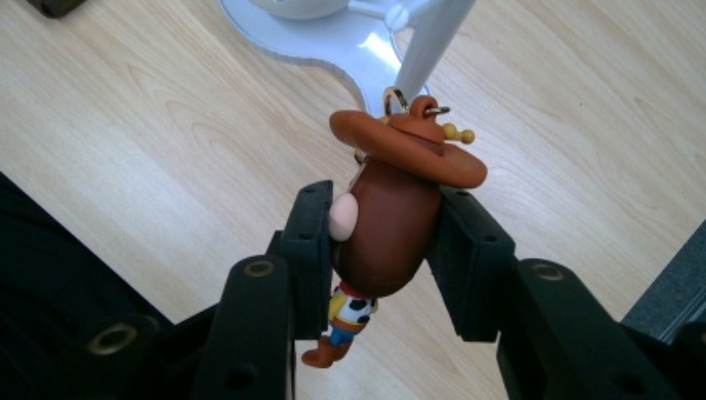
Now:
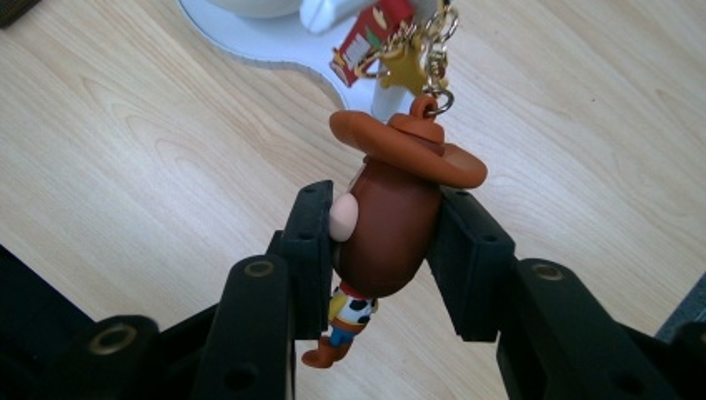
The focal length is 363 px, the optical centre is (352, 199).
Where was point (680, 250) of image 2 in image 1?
[651, 238]
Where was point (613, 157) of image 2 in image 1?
[596, 155]
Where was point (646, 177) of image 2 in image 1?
[625, 173]
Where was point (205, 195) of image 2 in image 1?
[235, 175]
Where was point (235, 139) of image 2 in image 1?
[264, 125]
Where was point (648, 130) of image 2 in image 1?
[627, 133]
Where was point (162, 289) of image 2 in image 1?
[193, 257]
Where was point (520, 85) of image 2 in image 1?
[517, 89]
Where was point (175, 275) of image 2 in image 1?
[205, 246]
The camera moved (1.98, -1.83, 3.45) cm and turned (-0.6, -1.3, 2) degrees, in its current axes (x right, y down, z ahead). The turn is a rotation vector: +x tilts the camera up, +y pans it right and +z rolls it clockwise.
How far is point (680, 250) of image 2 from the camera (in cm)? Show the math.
In image 1: (651, 238)
Lens distortion: small
Without the rotation = (651, 238) rotated by (0.6, 1.3, -2) degrees = (666, 224)
Parallax in y = 224 - 250 = -26 px
Pixels from centre = 224 - 199 = 25 px
Depth = (focal length * move down - pixels from centre * move ahead) / parallax = (363 * (-1.83) - 25 * 3.45) / (-26) = (-664.29 - 86.25) / (-26) = -750.54 / (-26) = 28.9 cm
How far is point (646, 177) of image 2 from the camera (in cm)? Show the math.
In image 1: (625, 173)
Lens distortion: small
Without the rotation = (625, 173) rotated by (0.6, 1.3, -2) degrees = (637, 159)
Parallax in y = 159 - 177 = -18 px
Pixels from centre = 159 - 199 = -40 px
Depth = (focal length * move down - pixels from centre * move ahead) / parallax = (363 * (-1.83) - (-40) * 3.45) / (-18) = (-664.29 - (-138)) / (-18) = -526.29 / (-18) = 29.2 cm
